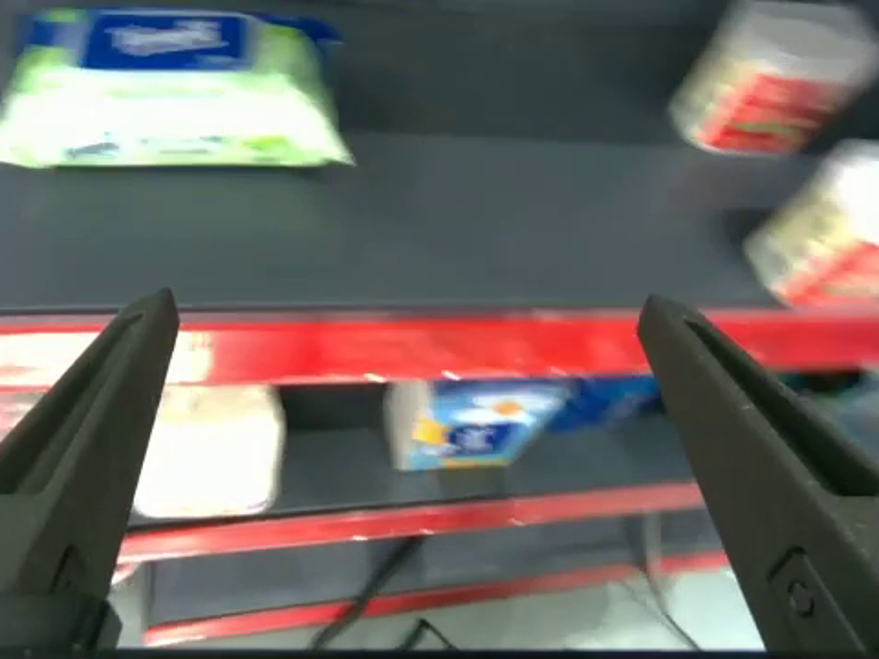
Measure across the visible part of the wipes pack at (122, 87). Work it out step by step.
Real span ≈ 18.4 cm
Endpoints: (8, 87), (328, 87)
Span in pixels = 328 - 8 = 320 px
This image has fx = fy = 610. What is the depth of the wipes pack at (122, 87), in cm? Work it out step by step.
Depth = focal length · real span / span in pixels = 610 · 18.4 / 320 = 35.1 cm
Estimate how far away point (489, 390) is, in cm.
57.6
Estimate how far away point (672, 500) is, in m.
0.791
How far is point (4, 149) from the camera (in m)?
0.331
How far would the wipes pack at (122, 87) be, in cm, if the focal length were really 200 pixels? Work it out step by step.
Depth = focal length · real span / span in pixels = 200 · 18.4 / 320 = 11.5 cm
